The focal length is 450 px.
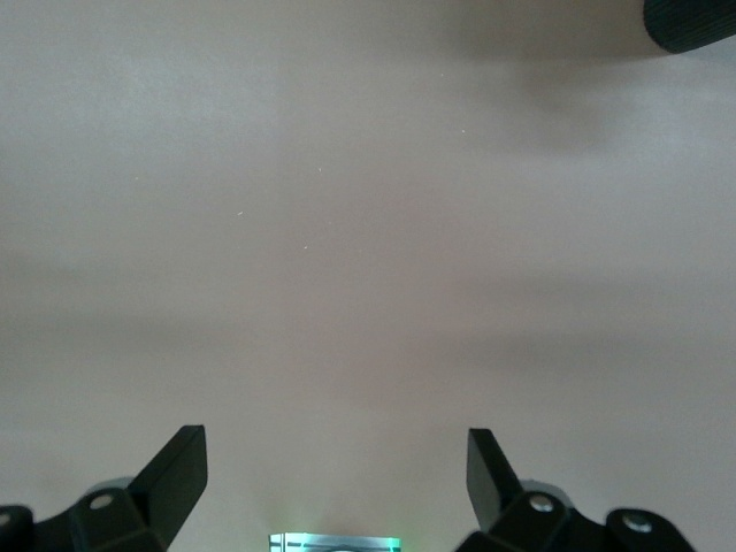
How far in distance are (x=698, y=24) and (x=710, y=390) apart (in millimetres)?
453

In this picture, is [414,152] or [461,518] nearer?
[414,152]

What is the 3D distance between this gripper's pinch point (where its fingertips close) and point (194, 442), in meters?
0.051

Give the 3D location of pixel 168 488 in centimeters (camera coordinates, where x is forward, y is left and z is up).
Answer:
(12.2, 5.6, -5.8)

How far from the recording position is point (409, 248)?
0.553 metres

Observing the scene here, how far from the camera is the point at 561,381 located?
1.946 feet

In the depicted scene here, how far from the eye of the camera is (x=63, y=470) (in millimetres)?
640

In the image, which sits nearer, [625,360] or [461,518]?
[625,360]

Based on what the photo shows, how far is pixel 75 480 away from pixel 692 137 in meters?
0.938

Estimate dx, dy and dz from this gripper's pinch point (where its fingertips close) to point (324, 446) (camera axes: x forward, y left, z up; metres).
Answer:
(0.459, 0.054, -0.178)

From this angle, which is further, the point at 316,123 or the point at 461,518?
the point at 461,518

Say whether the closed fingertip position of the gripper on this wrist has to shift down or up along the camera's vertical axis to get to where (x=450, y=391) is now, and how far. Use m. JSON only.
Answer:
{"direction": "down", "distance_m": 0.094}

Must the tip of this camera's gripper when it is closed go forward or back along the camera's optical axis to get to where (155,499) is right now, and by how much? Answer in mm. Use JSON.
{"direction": "back", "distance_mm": 49}

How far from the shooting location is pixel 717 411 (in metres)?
0.601

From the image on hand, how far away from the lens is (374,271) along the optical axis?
560 mm

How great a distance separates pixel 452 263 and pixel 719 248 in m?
0.331

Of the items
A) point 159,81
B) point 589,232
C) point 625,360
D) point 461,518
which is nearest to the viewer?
point 159,81

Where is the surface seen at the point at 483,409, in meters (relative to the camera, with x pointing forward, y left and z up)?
(0.606, -0.154, -0.180)

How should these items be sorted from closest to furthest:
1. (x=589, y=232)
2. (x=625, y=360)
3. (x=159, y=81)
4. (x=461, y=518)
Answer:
(x=159, y=81) → (x=589, y=232) → (x=625, y=360) → (x=461, y=518)

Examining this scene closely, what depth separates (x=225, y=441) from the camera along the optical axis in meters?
0.623

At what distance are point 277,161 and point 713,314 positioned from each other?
0.584 m

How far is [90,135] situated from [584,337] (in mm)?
662

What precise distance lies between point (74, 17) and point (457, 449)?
708mm

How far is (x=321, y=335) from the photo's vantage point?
0.582 m

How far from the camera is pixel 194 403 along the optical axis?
24.00 inches

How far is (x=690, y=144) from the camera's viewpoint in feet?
1.696

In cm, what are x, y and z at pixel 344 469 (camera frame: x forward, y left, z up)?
(63.2, 3.8, -27.4)
